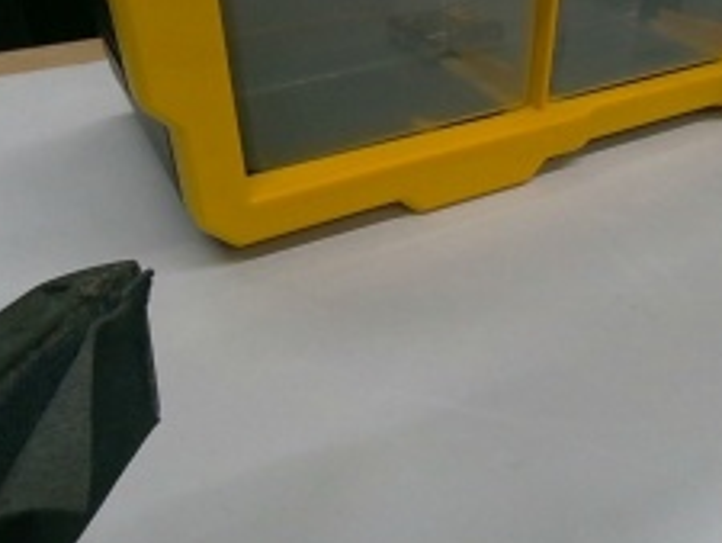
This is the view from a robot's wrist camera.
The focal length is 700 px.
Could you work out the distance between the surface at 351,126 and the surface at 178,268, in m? 0.074 meters
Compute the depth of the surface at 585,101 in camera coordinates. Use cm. 27.0 centimeters
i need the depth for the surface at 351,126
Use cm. 23.5 centimeters
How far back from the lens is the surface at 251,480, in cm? 16.7 centimeters
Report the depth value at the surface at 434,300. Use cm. 21.7 centimeters
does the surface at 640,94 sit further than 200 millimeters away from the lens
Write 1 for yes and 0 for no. 1
